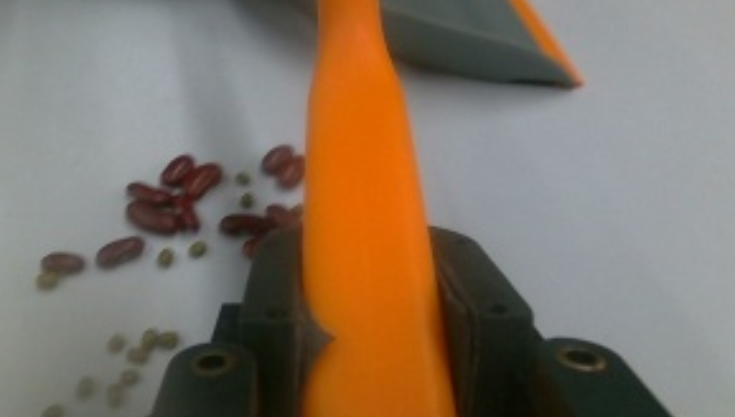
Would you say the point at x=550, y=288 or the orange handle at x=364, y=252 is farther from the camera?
the point at x=550, y=288

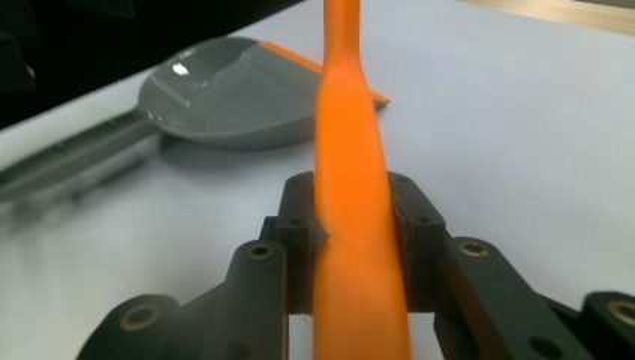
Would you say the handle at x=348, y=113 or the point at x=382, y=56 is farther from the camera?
the point at x=382, y=56

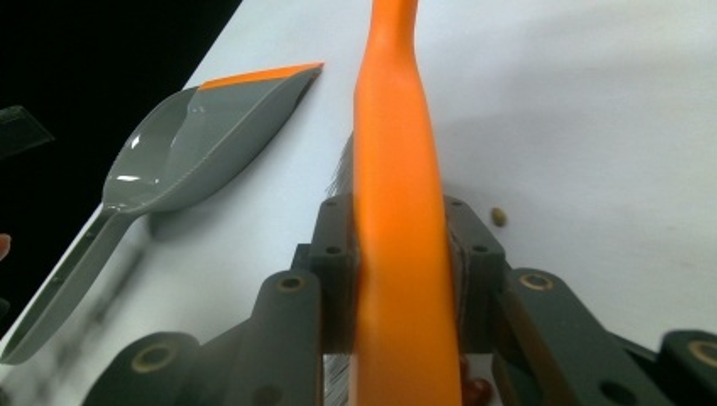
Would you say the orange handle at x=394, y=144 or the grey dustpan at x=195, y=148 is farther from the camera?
the grey dustpan

